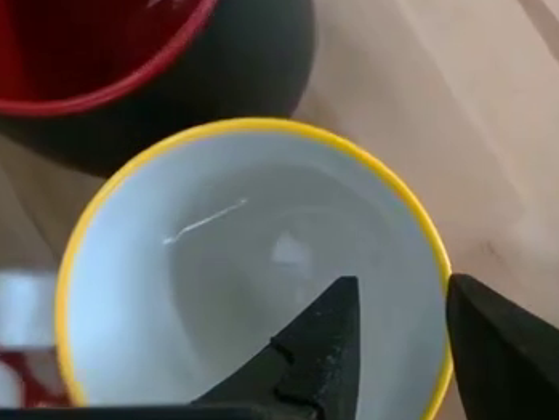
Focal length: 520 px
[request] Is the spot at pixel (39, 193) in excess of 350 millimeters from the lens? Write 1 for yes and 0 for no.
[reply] 0
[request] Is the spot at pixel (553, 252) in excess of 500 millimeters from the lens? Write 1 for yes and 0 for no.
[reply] 0
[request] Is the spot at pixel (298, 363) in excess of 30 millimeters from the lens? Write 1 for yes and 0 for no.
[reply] 1
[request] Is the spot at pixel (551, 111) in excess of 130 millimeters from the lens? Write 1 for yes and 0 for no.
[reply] 1
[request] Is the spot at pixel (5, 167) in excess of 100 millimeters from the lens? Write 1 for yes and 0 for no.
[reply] 1
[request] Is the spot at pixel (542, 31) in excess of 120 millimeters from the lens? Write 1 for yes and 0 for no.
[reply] 1
